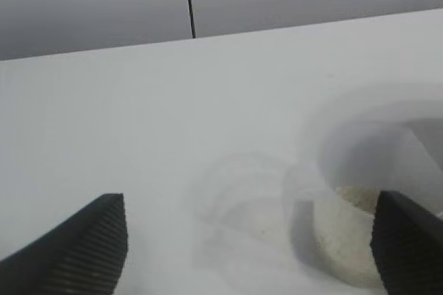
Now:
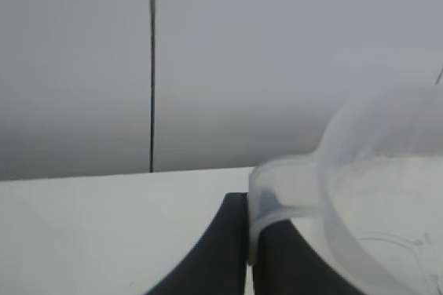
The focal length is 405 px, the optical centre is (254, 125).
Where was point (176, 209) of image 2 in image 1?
[216, 54]
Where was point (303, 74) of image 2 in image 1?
out of view
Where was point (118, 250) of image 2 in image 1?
[168, 86]
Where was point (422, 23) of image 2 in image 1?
out of view
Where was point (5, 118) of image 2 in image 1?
[53, 2]
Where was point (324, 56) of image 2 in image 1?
out of view
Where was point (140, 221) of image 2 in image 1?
[184, 65]
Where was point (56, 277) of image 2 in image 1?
[118, 106]
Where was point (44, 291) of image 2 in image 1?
[109, 115]
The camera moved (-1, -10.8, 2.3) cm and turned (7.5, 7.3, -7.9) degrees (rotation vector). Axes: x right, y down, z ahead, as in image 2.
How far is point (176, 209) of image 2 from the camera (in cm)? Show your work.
In image 1: (216, 54)
Lens distortion: small
Without the rotation = (216, 54) rotated by (-7.5, -7.3, 7.9) degrees = (171, 99)
Parallax in y = 99 - 209 = -110 px
Pixels from centre = 99 - 125 = -26 px
Depth = (focal length * move down - pixels from centre * move ahead) / parallax = (405 * (-10.8) - (-26) * 2.3) / (-110) = (-4374 - (-59.8)) / (-110) = -4314.2 / (-110) = 39.2 cm
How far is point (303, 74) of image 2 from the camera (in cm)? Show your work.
In image 1: out of view, so can't triangulate
Estimated depth: about 49.4 cm
